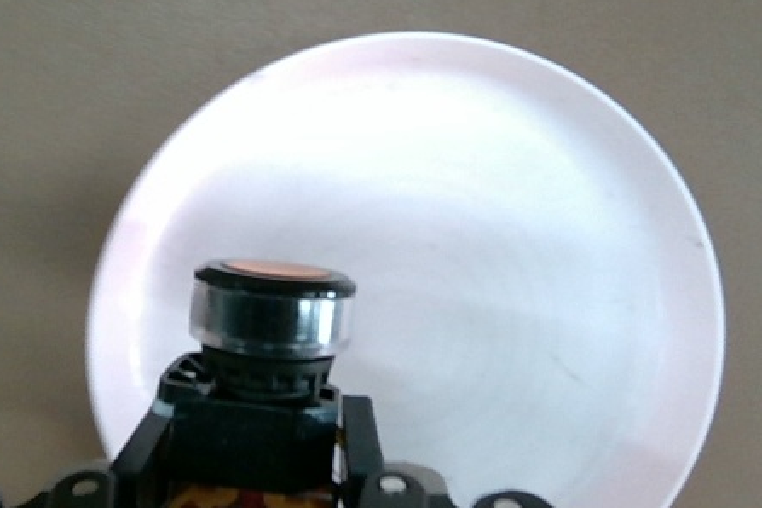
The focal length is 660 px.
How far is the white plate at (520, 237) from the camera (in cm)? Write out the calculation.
Real size ≈ 17.8 cm
Edge pixels: (121, 210), (722, 333)
Size in the image = √((722 − 121)² + (333 − 210)²) = 613 px
Depth = focal length × real size ÷ size in the image = 660 × 17.8 ÷ 613 = 19.2 cm
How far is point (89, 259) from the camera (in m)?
0.209
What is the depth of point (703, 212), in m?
0.209
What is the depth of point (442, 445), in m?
0.209
